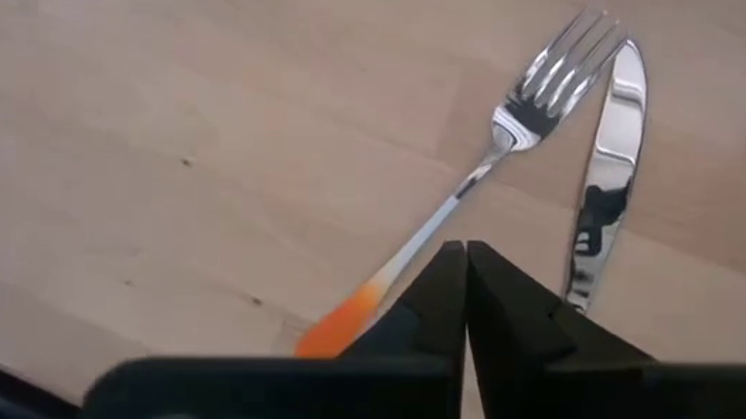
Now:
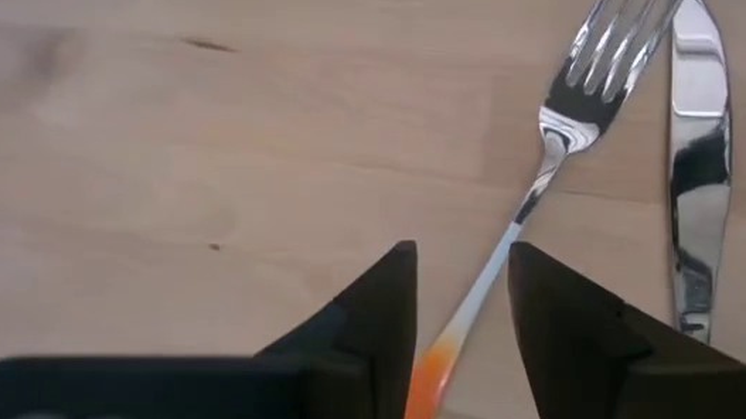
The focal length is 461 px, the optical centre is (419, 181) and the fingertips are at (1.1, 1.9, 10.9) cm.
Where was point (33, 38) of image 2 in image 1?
out of view
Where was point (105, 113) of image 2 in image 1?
[109, 19]
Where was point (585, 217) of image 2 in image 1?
[511, 205]
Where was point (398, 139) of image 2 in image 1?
[374, 105]
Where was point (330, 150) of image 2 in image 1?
[313, 102]
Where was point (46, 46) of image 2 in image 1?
out of view
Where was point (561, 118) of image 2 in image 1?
[511, 120]
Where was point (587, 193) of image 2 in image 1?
[517, 187]
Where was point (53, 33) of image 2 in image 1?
out of view
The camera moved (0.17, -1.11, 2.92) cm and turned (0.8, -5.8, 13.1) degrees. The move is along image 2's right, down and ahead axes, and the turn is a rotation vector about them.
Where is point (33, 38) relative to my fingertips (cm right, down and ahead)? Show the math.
Same point in image 1: out of view, so can't triangulate
Estimated depth: about 20.7 cm
Right of the camera: about -17.6 cm
Down from the camera: about -6.5 cm
From the fingertips = (right, down, depth) - fingertips = (-17.6, -6.5, 20.7) - (1.1, 1.9, 10.9) = (-18.7, -8.4, 9.8) cm
Would closing now pinch that exact spot? no
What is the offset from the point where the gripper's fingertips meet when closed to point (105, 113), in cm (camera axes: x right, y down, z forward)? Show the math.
Same point in image 1: (109, 19)
Lens distortion: small
Corrected for the turn = (109, 19) rotated by (-0.8, 5.8, -13.1) degrees = (148, 100)
Shift in x = 148 - 105 = 43 px
Pixels from centre = 148 - 419 = -271 px
Depth = (focal length * move right - pixels from centre * move ahead) / shift = (461 * 0.17 - (-271) * 2.92) / 43 = (78.37 - (-791.32)) / 43 = 869.69 / 43 = 20.2 cm
Right of the camera = (x - centre x) * depth / focal length = (105 - 419) * 20.2 / 461 = -13.8 cm
Down from the camera = (y - centre y) * depth / focal length = (113 - 181) * 20.2 / 461 = -3.0 cm
From the fingertips = (right, down, depth) - fingertips = (-13.8, -3.0, 20.2) - (1.1, 1.9, 10.9) = (-14.9, -4.9, 9.3) cm
Would closing now pinch that exact spot? no
